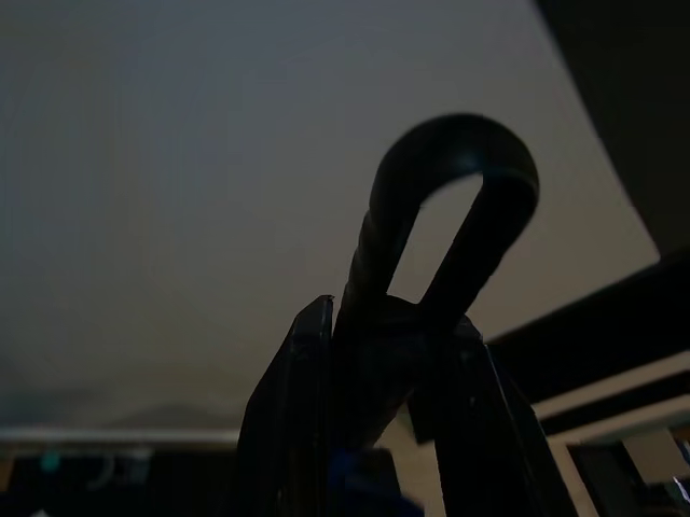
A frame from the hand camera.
farther from lens, pixel (370, 106) or pixel (26, 112)	Pixel (370, 106).
farther from lens, pixel (359, 50) or pixel (271, 269)	Pixel (271, 269).
farther from lens, pixel (302, 350) or pixel (411, 35)	Pixel (411, 35).
camera-to-pixel (96, 114) distance	10.8 inches.
pixel (271, 269) to pixel (359, 50) straight line	9.3 inches.
pixel (411, 35) distance from pixel (26, 112)	9.7 inches.
